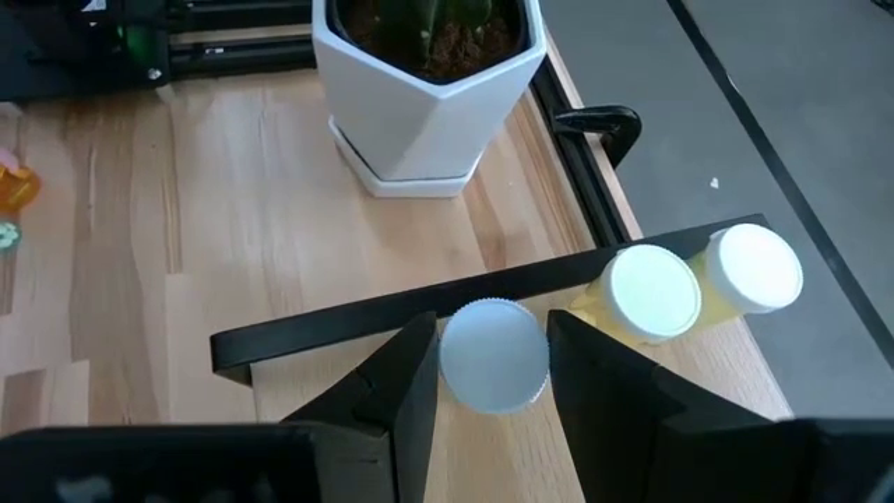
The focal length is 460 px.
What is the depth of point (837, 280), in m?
1.403
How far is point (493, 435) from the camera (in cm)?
15.8
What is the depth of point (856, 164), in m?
1.616
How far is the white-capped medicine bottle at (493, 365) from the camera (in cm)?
10.1
